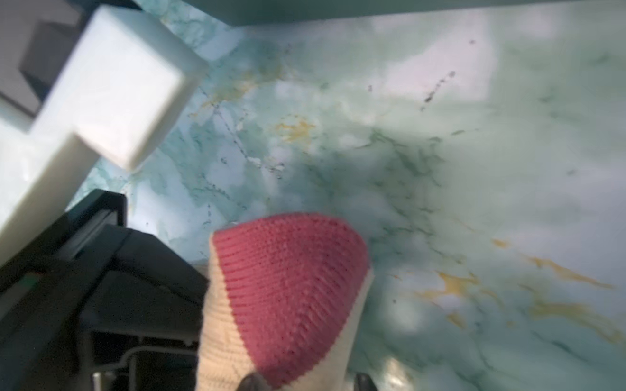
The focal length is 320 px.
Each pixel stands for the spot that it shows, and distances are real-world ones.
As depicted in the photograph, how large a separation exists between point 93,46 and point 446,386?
0.436 ft

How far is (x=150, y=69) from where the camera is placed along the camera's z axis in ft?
0.230

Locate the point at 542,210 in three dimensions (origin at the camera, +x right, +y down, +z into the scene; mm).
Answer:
(66, 4, 94)

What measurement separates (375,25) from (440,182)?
0.064 m

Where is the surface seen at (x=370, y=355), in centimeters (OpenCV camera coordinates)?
(2.2, 5.8, 12.0)

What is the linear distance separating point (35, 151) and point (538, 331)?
0.452 ft

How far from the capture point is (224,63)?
0.180m

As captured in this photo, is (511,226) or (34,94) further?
(511,226)

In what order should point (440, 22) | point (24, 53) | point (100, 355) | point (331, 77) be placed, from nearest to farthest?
point (24, 53)
point (100, 355)
point (440, 22)
point (331, 77)

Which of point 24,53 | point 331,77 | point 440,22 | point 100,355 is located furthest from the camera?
point 331,77

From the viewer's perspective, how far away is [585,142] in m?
0.090

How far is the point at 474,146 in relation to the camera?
0.106 meters

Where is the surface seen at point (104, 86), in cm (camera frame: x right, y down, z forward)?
(-4.6, -2.3, 6.9)

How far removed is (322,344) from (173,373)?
8.0cm

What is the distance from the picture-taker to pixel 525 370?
0.094m

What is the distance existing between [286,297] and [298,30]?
0.119 meters

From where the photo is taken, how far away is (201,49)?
0.193 metres

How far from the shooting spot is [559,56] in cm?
9.5

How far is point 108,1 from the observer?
0.234ft

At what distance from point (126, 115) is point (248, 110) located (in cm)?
9.8

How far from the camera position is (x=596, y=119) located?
0.293ft

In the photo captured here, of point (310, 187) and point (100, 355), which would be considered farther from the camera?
point (310, 187)
